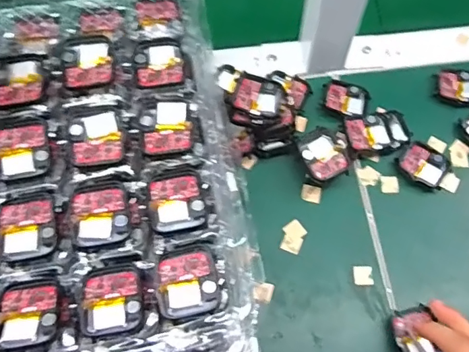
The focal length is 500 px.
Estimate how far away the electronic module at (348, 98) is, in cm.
48.4
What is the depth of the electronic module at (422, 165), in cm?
46.4
